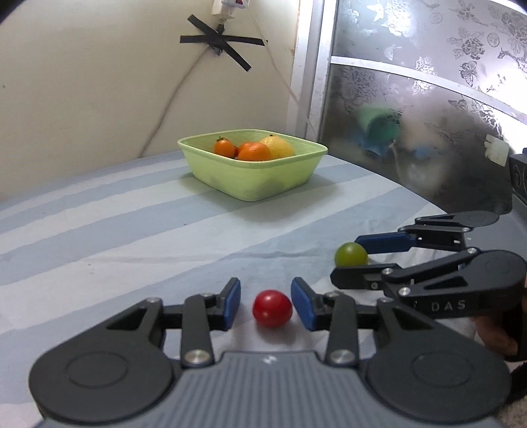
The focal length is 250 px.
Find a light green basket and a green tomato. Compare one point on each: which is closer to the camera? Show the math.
Light green basket: at (249, 181), depth ≈ 26.1 cm
Green tomato: at (350, 254), depth ≈ 17.2 cm
Depths: 17.2 < 26.1
Closer: green tomato
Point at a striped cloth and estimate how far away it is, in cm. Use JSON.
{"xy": [97, 243], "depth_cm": 19.4}
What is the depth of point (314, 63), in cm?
57.1
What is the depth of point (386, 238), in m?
0.18
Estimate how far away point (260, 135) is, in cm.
41.7
